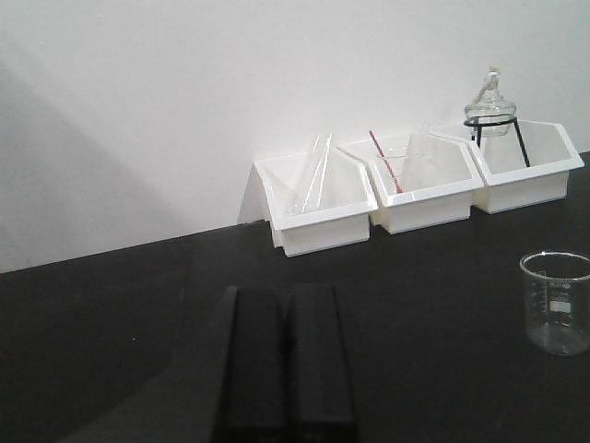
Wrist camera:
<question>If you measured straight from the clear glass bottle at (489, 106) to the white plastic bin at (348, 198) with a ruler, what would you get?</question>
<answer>26.8 centimetres</answer>
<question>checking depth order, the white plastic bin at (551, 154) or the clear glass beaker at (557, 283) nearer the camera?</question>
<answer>the clear glass beaker</answer>
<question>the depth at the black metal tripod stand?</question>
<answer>73.4 centimetres</answer>
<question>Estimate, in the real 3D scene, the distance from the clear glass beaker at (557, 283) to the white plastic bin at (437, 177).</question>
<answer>41.2 centimetres</answer>
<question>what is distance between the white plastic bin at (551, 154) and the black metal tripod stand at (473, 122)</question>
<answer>12.6 centimetres</answer>
